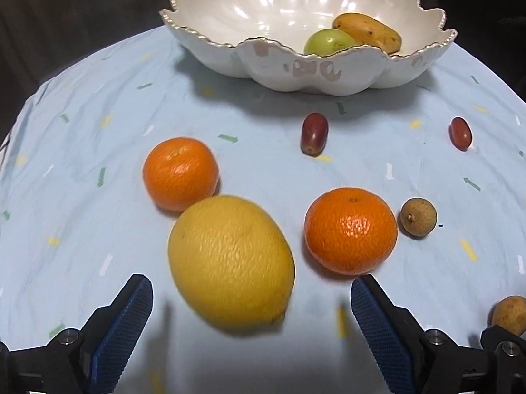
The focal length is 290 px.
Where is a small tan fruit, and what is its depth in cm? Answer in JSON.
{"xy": [417, 214], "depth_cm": 14.5}
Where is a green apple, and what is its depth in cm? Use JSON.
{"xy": [325, 42], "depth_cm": 19.6}
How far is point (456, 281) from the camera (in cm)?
13.5
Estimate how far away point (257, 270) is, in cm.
10.8
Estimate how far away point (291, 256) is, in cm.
12.3
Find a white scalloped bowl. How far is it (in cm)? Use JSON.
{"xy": [248, 25], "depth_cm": 30.5}
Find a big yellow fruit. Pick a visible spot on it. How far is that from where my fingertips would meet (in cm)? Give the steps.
Where the fingertips would meet: pixel (250, 275), depth ≈ 13.1 cm
Big yellow fruit: pixel (232, 263), depth ≈ 10.7 cm
Ahead = object depth - fingertip depth = 10.7 - 13.1 = -2.4 cm
Right of the fingertips ≈ -0.7 cm
Down from the fingertips ≈ -1.1 cm
Straight-line distance = sqrt(ahead^2 + right^2 + down^2) = sqrt((-2.4)^2 + (-0.7)^2 + (-1.1)^2) = 2.7 cm
